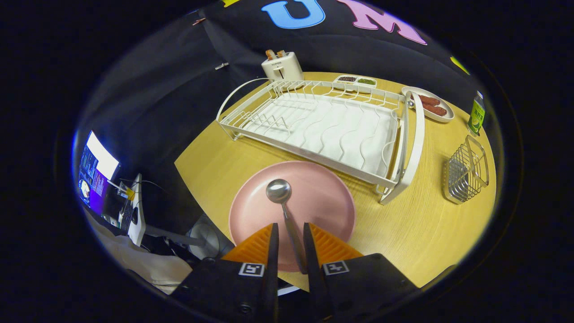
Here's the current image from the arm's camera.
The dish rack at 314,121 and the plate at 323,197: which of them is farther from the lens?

the dish rack

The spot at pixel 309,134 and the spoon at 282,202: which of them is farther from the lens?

the spot at pixel 309,134

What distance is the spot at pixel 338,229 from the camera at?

17.3 cm

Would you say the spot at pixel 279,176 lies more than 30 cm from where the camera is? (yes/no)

no

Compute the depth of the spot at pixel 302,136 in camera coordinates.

30.9 cm

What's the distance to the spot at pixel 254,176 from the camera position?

23.6 cm

